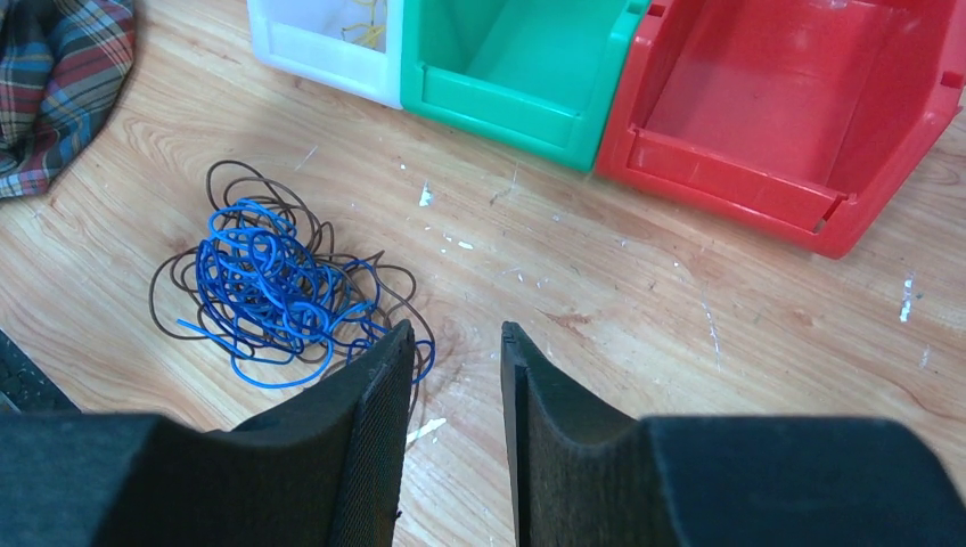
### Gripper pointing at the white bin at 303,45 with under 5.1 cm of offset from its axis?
no

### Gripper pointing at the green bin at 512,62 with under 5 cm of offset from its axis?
yes

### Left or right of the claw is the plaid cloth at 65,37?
left

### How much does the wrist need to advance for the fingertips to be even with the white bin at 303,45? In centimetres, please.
approximately 22.5 cm

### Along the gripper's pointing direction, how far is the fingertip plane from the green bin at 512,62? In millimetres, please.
approximately 228 mm

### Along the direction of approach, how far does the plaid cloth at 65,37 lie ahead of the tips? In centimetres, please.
approximately 28.7 cm

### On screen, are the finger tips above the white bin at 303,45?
no

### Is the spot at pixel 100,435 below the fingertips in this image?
yes

